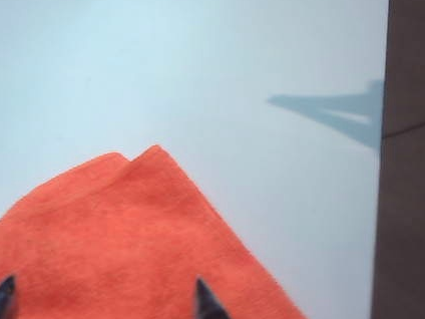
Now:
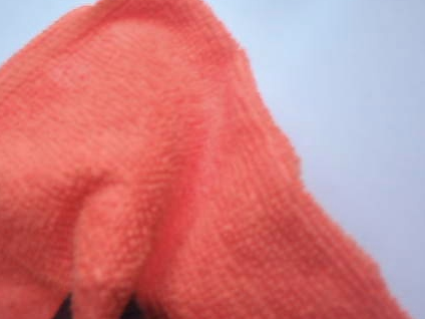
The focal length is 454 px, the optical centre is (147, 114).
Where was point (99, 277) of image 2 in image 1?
moved
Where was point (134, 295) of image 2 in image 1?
moved
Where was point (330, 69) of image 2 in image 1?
[120, 6]
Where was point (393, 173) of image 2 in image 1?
[152, 39]
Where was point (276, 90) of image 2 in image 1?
[92, 17]
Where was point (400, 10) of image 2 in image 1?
out of view
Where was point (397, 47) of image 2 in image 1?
out of view
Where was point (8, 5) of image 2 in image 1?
out of view
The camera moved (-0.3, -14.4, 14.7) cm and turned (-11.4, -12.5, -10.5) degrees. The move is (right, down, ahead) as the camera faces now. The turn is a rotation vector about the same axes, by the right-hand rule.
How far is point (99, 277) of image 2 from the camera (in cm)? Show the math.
Match in image 1: it moved, so can't triangulate
Depth by eye ~ 8.8 cm
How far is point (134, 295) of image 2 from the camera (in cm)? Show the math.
Match in image 1: it moved, so can't triangulate
Depth by eye ~ 9.2 cm
